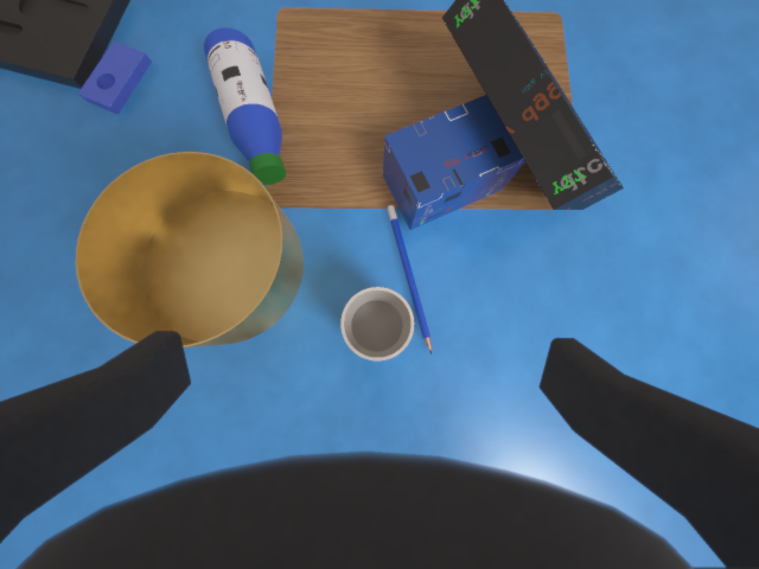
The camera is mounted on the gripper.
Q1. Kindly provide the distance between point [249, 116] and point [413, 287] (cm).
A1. about 20.9 cm

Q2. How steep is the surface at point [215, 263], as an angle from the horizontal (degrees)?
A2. about 0 degrees

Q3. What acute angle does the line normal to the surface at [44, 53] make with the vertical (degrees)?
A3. about 0 degrees

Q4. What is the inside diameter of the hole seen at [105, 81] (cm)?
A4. about 1.9 cm

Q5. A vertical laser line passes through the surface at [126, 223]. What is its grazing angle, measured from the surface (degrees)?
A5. about 0 degrees

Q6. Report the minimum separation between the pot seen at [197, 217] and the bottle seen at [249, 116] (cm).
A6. about 0.7 cm

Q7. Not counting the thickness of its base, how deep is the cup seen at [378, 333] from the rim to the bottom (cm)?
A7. about 5.6 cm

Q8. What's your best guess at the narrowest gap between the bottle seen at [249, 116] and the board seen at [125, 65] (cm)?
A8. about 7.8 cm

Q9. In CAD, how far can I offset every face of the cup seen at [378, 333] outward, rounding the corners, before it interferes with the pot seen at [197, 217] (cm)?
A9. about 5.4 cm

